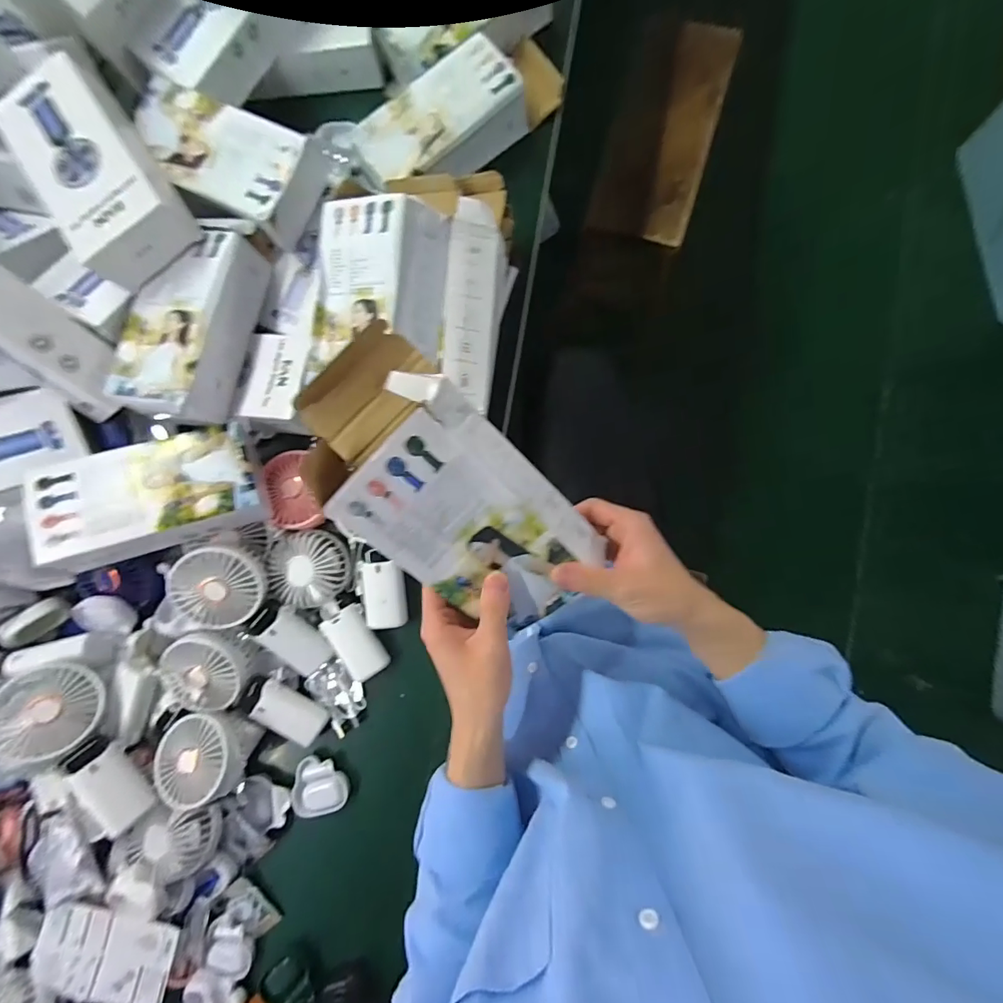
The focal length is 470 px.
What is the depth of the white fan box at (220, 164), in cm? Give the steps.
Edge pixels: (135, 113), (319, 204)
True size ~ 22.6 cm
Size in the image = sqrt((319 - 135)**2 + (204 - 113)**2) = 205 px
Depth = focal length * true size / size in the image = 470 * 22.6 / 205 = 51.8 cm
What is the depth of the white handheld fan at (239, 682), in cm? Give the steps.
Edge pixels: (158, 659), (329, 714)
True size ~ 20.4 cm
Size in the image = sqrt((329 - 158)**2 + (714 - 659)**2) = 180 px
Depth = focal length * true size / size in the image = 470 * 20.4 / 180 = 53.3 cm
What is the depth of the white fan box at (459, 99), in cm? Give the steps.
Edge pixels: (378, 177), (542, 53)
True size ~ 24.0 cm
Size in the image = sqrt((542 - 378)**2 + (177 - 53)**2) = 206 px
Depth = focal length * true size / size in the image = 470 * 24.0 / 206 = 54.8 cm
